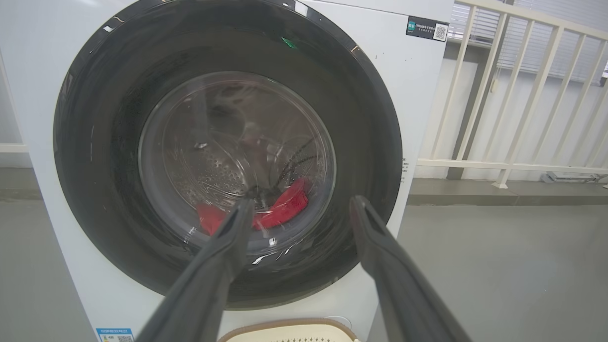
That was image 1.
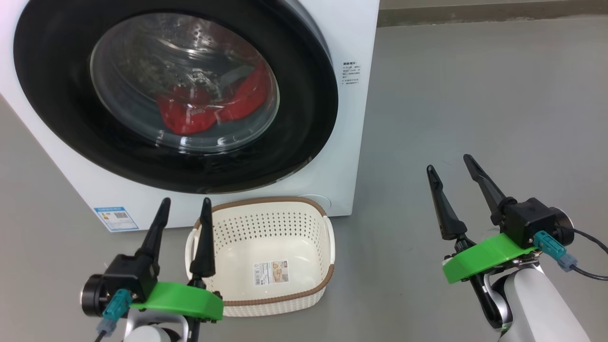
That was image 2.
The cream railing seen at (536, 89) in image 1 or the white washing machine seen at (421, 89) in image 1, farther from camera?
cream railing

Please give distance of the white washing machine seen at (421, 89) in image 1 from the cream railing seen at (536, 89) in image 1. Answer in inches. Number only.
52.9

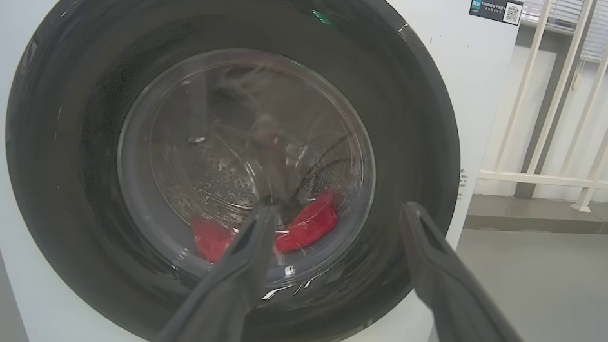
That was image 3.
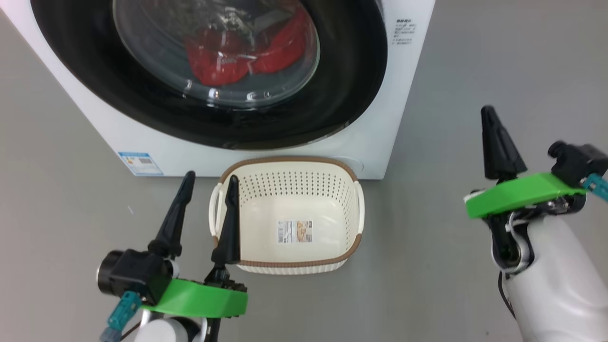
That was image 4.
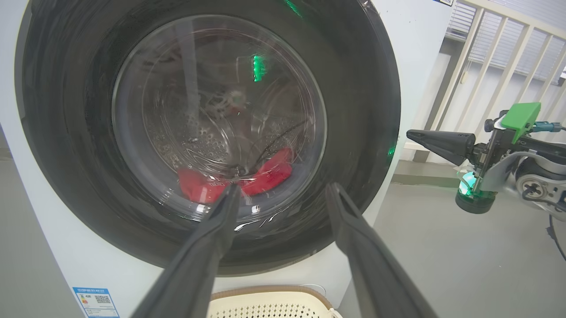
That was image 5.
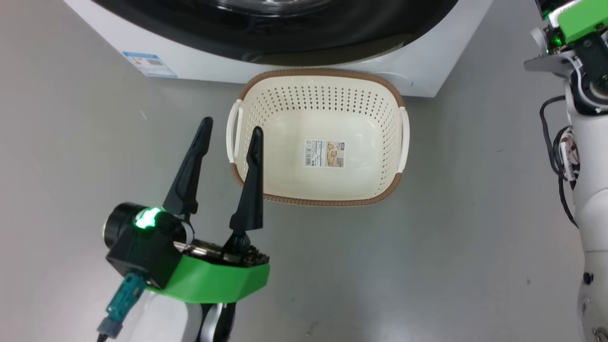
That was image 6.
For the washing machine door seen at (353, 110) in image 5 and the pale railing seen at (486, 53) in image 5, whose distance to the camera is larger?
pale railing

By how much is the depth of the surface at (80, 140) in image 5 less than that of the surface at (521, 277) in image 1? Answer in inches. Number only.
22.8

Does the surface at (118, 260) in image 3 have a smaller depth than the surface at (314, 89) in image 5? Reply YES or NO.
NO.

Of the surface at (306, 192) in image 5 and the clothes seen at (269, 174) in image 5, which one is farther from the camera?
clothes seen at (269, 174) in image 5

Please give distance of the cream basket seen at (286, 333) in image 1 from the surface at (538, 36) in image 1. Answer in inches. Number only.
65.0

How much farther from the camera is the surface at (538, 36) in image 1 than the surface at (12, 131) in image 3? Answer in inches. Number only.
31.9

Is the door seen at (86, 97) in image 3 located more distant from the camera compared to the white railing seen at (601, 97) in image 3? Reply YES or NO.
NO.

